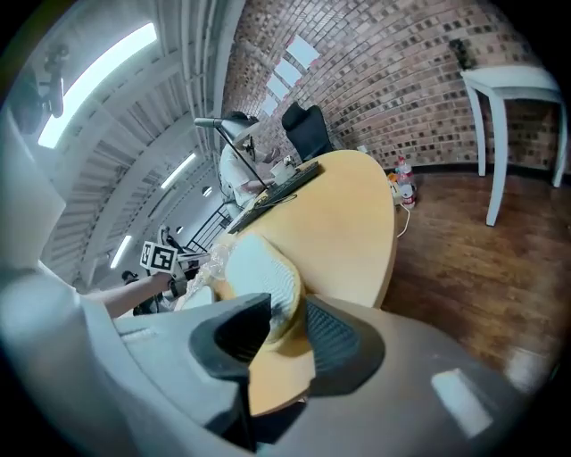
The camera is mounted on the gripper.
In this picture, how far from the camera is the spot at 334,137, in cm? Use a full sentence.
Along the camera's viewing axis, the spot at 334,137 is 135.9 centimeters out.
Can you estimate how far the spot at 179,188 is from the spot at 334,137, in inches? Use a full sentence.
A string stretched from the spot at 334,137 to the spot at 179,188 would measure 193.4 inches.
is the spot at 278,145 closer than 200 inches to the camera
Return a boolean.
True
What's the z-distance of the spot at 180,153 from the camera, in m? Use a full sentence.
Seen from the camera, the spot at 180,153 lies at a depth of 3.103 meters.
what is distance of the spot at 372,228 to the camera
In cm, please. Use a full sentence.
From the lens, the spot at 372,228 is about 13.7 centimeters away.
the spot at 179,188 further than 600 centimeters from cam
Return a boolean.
False
